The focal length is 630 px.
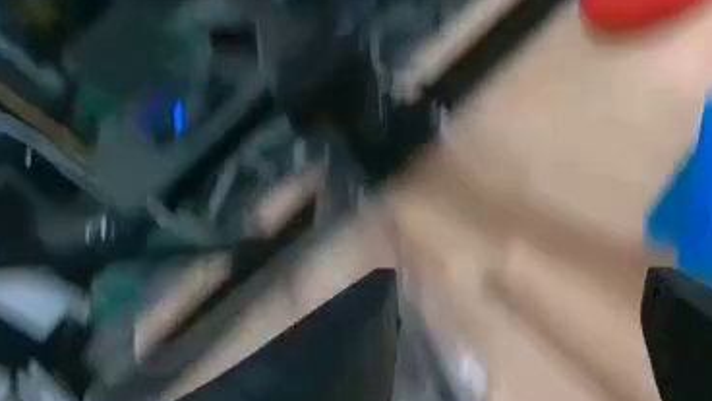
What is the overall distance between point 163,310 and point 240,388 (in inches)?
27.91

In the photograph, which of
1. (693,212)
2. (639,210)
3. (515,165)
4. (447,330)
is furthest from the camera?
(515,165)

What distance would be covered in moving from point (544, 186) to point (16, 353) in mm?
479

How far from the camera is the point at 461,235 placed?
1.664 feet

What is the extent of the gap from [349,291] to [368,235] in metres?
0.509

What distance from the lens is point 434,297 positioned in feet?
1.566

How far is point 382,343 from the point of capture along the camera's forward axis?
0.296 ft

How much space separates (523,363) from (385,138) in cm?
32.5

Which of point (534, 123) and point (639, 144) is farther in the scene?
point (534, 123)

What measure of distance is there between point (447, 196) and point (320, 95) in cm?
15.1

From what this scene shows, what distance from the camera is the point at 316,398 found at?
0.065 m

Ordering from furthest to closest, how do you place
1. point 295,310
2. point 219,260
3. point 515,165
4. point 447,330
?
point 219,260
point 295,310
point 515,165
point 447,330

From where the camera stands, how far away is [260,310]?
0.646 metres

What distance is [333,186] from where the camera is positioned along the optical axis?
0.677 metres

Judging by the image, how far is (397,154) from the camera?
65.0cm

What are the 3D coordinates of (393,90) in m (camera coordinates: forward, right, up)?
(0.691, 0.044, 0.122)

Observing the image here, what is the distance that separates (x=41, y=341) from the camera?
2.026 feet

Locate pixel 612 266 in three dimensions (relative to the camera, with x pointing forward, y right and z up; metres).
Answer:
(0.377, 0.163, -0.042)

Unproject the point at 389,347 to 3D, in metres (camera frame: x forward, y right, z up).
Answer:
(0.095, 0.006, -0.022)

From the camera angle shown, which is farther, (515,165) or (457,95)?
(457,95)

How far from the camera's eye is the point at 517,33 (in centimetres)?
66.3

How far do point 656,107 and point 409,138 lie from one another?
0.266 metres

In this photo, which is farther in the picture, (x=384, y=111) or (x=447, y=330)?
(x=384, y=111)
